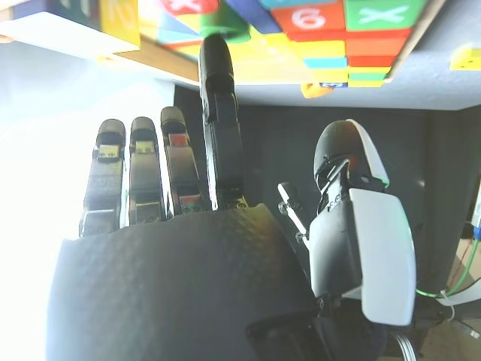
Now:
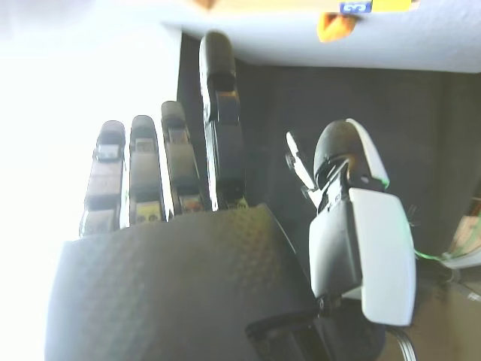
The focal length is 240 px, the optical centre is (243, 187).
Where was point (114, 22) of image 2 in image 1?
[110, 83]
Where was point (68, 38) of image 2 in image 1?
[65, 102]
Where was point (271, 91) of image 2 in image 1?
[263, 130]
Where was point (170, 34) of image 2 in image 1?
[163, 87]
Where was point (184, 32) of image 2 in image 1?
[177, 85]
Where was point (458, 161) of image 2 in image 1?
[448, 190]
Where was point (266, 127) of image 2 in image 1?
[259, 165]
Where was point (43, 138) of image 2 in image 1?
[40, 197]
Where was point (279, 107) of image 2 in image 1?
[271, 145]
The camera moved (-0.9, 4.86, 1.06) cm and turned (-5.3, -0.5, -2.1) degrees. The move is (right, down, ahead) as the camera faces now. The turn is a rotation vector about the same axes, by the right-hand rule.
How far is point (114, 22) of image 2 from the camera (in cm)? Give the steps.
Same point in image 1: (110, 83)
Lens distortion: too large to triangulate
Depth by eye ~ 40.2 cm
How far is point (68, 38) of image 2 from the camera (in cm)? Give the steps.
Same point in image 1: (65, 102)
Lens distortion: too large to triangulate
Depth by eye ~ 35.8 cm
